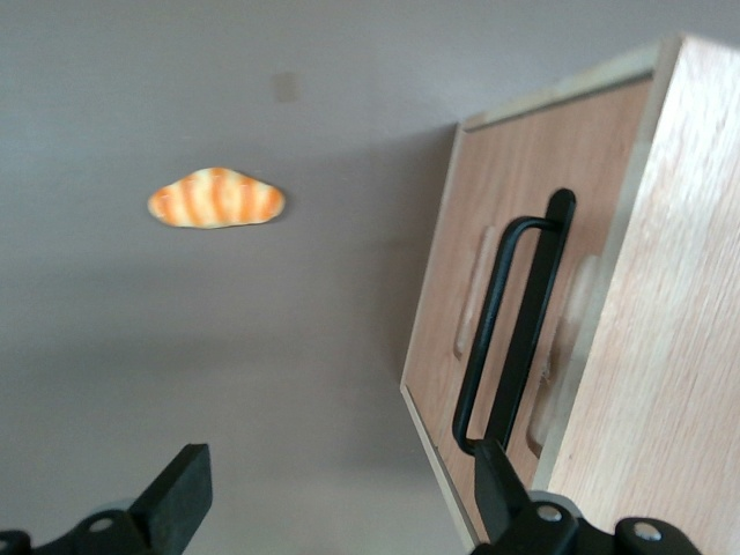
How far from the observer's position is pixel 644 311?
0.767 feet

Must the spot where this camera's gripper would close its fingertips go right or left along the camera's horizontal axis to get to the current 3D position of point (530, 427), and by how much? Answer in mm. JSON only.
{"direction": "right", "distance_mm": 113}

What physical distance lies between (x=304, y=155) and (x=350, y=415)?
333mm

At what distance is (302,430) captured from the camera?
58.5cm

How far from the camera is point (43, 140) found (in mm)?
471

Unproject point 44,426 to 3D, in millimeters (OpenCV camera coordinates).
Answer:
(-398, 172, 540)

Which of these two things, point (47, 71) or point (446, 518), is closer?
point (47, 71)

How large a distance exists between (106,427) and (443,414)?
420 mm

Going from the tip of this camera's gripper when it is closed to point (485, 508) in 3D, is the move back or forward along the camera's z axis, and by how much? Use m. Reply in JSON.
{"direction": "back", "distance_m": 0.030}

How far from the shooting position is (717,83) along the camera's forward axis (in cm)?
21.1

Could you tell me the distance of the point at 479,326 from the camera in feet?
1.09

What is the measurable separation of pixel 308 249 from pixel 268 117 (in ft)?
0.50

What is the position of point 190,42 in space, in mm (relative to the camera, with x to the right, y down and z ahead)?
(-192, -254, 467)

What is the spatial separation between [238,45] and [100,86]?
0.494ft

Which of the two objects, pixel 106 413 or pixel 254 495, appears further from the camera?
pixel 254 495

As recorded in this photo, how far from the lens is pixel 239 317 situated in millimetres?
540

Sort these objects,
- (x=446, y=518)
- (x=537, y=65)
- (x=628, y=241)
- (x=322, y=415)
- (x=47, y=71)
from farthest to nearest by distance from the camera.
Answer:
(x=446, y=518) > (x=322, y=415) > (x=537, y=65) > (x=47, y=71) > (x=628, y=241)

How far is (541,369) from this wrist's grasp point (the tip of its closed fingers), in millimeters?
171

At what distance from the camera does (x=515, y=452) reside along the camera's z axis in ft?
0.97

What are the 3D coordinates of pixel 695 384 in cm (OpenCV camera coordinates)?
(18.0, 5.6, 24.8)

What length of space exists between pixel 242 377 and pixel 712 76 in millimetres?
520

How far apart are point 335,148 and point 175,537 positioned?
1.469 feet

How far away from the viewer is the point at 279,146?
500mm

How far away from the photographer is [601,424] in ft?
0.81

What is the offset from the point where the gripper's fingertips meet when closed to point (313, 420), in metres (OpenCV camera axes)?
(-0.065, 0.125, 0.421)

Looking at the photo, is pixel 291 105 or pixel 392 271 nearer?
pixel 291 105

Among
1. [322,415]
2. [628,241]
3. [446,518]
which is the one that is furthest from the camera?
[446,518]
